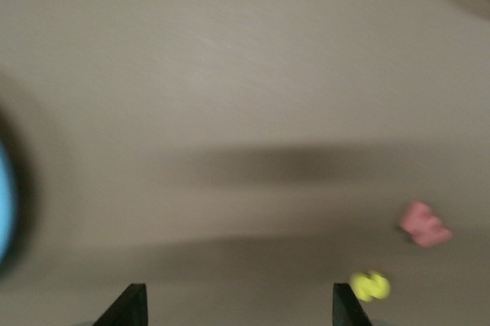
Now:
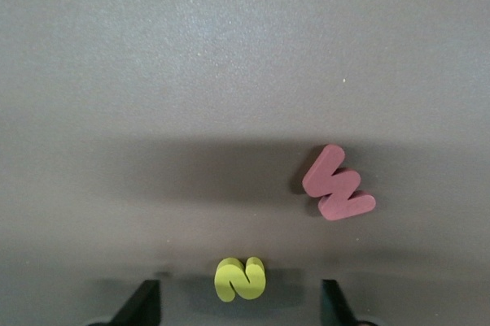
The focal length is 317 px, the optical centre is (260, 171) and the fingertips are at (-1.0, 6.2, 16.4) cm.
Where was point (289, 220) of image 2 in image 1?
[394, 246]
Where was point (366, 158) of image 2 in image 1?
[441, 207]
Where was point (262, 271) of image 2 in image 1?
[386, 283]
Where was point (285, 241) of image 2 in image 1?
[394, 260]
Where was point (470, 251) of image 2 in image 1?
out of view
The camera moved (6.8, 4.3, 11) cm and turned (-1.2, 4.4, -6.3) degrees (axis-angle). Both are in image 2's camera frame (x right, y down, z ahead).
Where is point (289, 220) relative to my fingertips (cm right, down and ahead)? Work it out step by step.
Same point in image 1: (394, 246)
Lens distortion: small
Corrected for the turn = (394, 246) rotated by (1.2, -4.4, 6.3) degrees = (357, 250)
Shift in x = 357 − 289 = 68 px
Pixels from centre = 357 − 260 = 97 px
Depth = (focal length × move right − pixels from centre × move ahead) / shift = (317 × 6.8 − 97 × 11) / 68 = (2155.6 − 1067) / 68 = 1088.6 / 68 = 16.0 cm
Right of the camera = (x − centre x) × depth / focal length = (289 − 260) × 16.0 / 317 = 1.5 cm
Down from the camera = (y − centre y) × depth / focal length = (220 − 171) × 16.0 / 317 = 2.5 cm
Offset = (right, down, depth) − fingertips = (1.5, 2.5, 16.0) − (-1.0, 6.2, 16.4) = (2.5, -3.7, -0.4) cm
Is that point where the fingertips would close? no
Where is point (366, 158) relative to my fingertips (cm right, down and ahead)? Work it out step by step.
Same point in image 1: (441, 207)
Lens distortion: small
Corrected for the turn = (441, 207) rotated by (1.2, -4.4, 6.3) degrees = (405, 217)
Shift in y = 217 − 158 = 59 px
Pixels from centre = 217 − 171 = 46 px
Depth = (focal length × move down − pixels from centre × move ahead) / shift = (317 × 4.3 − 46 × 11) / 59 = (1363.1 − 506) / 59 = 857.1 / 59 = 14.5 cm
Right of the camera = (x − centre x) × depth / focal length = (366 − 260) × 14.5 / 317 = 4.8 cm
Down from the camera = (y − centre y) × depth / focal length = (158 − 171) × 14.5 / 317 = -0.6 cm
Offset = (right, down, depth) − fingertips = (4.8, -0.6, 14.5) − (-1.0, 6.2, 16.4) = (5.8, -6.8, -1.9) cm
Is that point where the fingertips would close? no
